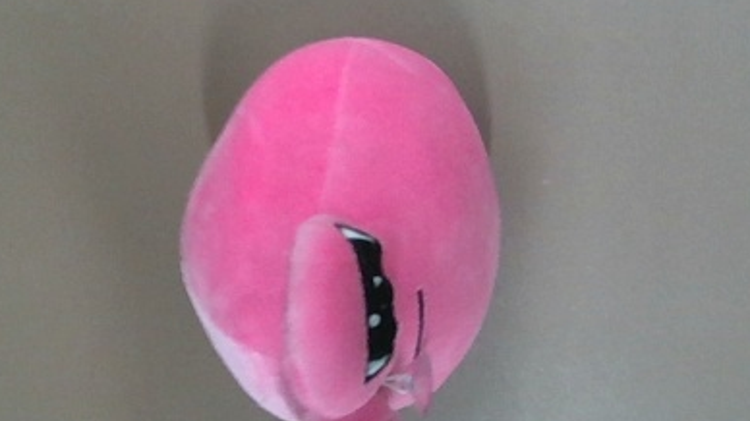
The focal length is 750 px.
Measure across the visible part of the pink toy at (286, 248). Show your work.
Physical size ~ 14.0 cm
Endpoints: (193, 190), (460, 357)
Apparent size = sqrt((460 - 193)**2 + (357 - 190)**2) = 315 px
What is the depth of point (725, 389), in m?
0.408
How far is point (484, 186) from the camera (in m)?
0.331
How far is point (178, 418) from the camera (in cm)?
48.5
